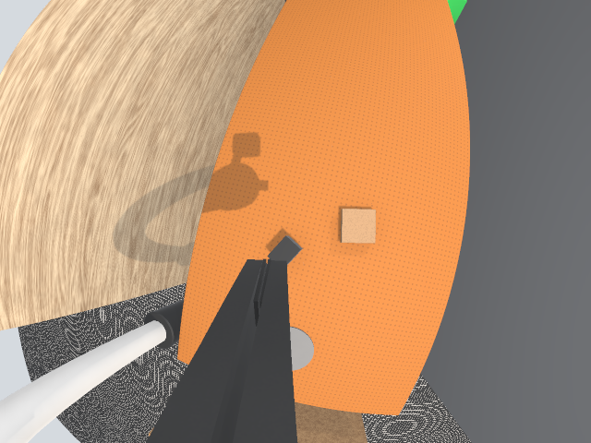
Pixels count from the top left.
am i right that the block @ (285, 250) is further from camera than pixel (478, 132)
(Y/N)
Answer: N
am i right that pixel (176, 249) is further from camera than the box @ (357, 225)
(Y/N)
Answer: Y
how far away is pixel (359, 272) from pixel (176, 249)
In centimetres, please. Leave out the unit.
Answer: 79.0
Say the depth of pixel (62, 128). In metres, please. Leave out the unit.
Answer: 0.290
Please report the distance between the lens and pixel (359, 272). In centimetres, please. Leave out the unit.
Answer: 40.5
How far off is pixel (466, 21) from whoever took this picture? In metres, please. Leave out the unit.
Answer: 0.554
